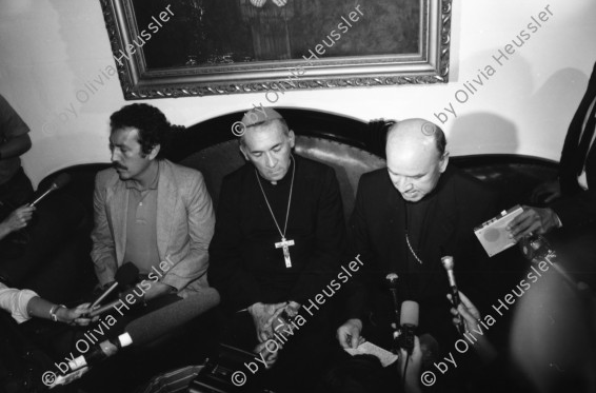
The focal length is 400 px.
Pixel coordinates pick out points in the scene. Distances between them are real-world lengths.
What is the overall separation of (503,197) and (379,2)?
5.64 ft

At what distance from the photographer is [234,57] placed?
10.2 feet

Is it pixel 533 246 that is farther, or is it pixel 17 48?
pixel 17 48

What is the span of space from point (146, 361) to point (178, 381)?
0.46m

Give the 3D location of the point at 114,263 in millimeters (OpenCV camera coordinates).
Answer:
(-1399, 513, 3046)

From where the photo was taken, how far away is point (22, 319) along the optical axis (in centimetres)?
252

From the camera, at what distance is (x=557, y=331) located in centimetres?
207

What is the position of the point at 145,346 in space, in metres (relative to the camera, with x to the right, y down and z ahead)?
(-0.90, 0.88, 2.36)

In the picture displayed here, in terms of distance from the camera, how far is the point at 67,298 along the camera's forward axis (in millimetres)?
3044

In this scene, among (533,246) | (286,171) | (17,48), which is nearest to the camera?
(533,246)

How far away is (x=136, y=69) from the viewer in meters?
3.20

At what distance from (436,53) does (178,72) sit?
1967 mm

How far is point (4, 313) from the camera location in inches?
96.2

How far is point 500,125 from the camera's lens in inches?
123

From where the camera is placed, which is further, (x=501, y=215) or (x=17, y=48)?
(x=17, y=48)

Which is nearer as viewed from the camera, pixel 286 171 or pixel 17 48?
pixel 286 171

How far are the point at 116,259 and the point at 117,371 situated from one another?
938 millimetres

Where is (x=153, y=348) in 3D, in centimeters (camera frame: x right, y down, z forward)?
(-87, 91, 240)

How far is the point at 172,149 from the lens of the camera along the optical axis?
3197 millimetres

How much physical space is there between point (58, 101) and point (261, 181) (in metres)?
2.01

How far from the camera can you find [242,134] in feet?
8.59

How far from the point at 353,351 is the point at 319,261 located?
0.67 meters

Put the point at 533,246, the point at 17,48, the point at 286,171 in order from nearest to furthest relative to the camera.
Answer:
the point at 533,246 < the point at 286,171 < the point at 17,48
